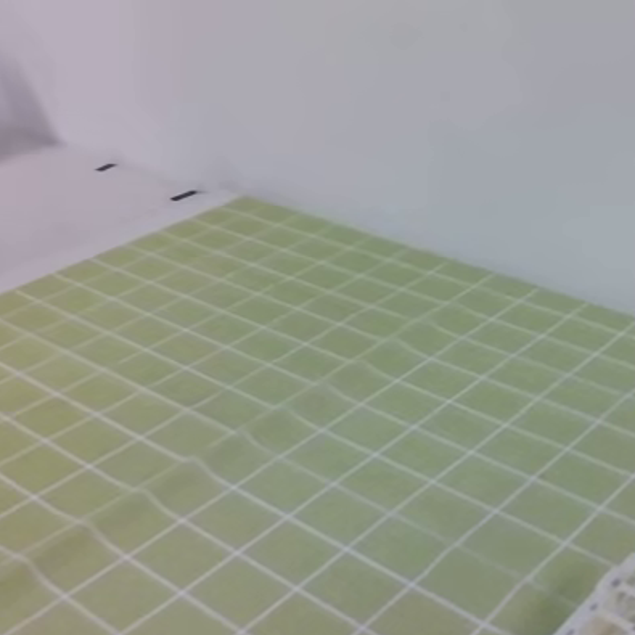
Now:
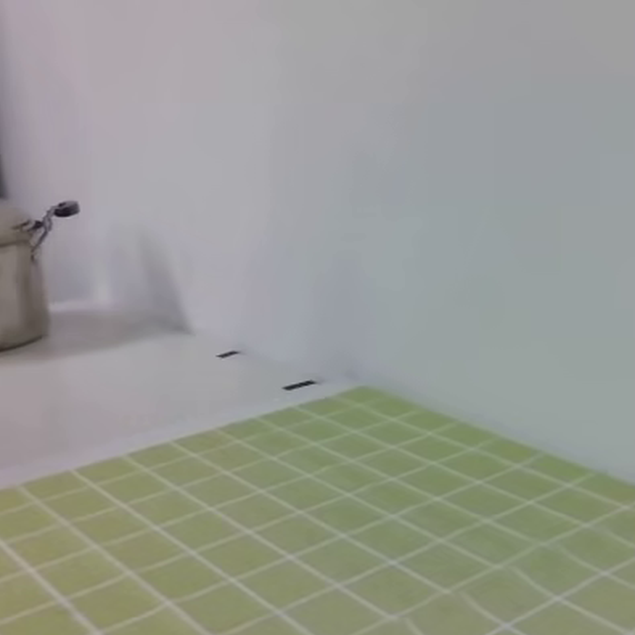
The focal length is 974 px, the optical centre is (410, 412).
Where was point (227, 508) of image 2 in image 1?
[162, 313]
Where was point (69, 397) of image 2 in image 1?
out of view
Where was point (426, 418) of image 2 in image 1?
[306, 222]
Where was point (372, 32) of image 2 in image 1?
out of view
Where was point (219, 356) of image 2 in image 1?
[97, 169]
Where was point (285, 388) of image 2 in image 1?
[172, 199]
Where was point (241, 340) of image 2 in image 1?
[116, 152]
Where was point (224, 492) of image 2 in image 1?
[154, 299]
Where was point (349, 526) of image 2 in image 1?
[266, 319]
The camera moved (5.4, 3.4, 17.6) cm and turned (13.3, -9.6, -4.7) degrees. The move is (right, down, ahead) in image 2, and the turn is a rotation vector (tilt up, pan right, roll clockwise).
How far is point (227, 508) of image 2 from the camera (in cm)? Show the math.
Same point in image 1: (162, 313)
Lens distortion: small
Without the rotation = (162, 313) rotated by (-13.3, 9.6, 4.7) degrees = (330, 527)
Disparity in x = 330 - 227 = 103 px
Pixels from centre = 330 - 410 = -80 px
Depth = (focal length * move right - pixels from centre * move ahead) / disparity = (974 * 5.4 - (-80) * 17.6) / 103 = (5259.6 - (-1408)) / 103 = 6667.6 / 103 = 64.7 cm
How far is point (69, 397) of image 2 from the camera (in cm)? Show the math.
Same point in image 1: out of view, so can't triangulate
Depth: about 90.2 cm
